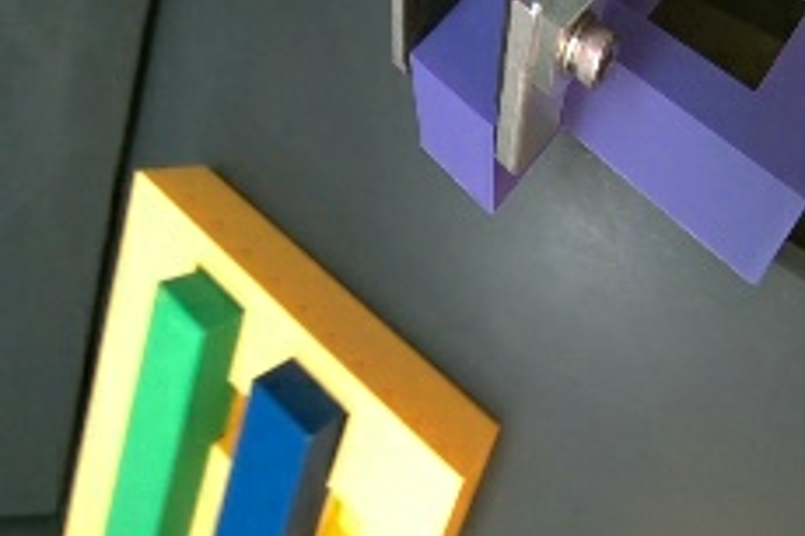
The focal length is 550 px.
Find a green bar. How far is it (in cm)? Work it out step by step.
Position in the image: (183, 401)
Endpoints: (124, 451), (199, 468)
Size in pixels = √((199 − 124)² + (468 − 451)²) = 77 px
True size ≈ 4.0 cm
Distance = focal length × true size ÷ size in pixels = 550 × 4.0 ÷ 77 = 28.6 cm
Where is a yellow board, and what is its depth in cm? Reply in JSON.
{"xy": [411, 457], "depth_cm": 25.2}
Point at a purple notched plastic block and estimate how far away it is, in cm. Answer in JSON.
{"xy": [736, 166], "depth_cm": 13.8}
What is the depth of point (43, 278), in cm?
40.2
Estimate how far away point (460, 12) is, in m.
0.164
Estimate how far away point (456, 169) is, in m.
0.171
